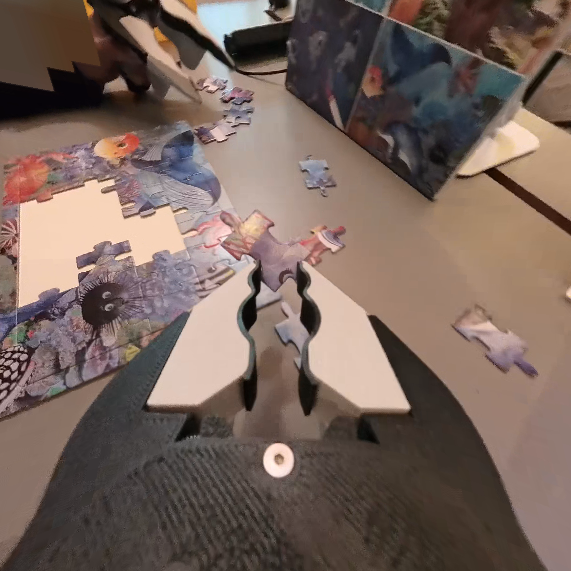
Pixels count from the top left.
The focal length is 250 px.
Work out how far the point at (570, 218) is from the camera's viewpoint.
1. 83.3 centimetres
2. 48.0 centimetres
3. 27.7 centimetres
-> 3. 27.7 centimetres
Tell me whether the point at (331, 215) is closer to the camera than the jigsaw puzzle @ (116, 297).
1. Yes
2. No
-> 2. No
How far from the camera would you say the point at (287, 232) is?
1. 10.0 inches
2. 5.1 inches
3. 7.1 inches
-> 1. 10.0 inches
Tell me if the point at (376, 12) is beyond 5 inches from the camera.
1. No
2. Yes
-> 2. Yes
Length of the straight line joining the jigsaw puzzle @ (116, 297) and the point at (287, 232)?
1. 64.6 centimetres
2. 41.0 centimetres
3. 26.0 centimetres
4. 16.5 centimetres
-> 4. 16.5 centimetres
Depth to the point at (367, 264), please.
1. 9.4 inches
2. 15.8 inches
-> 1. 9.4 inches
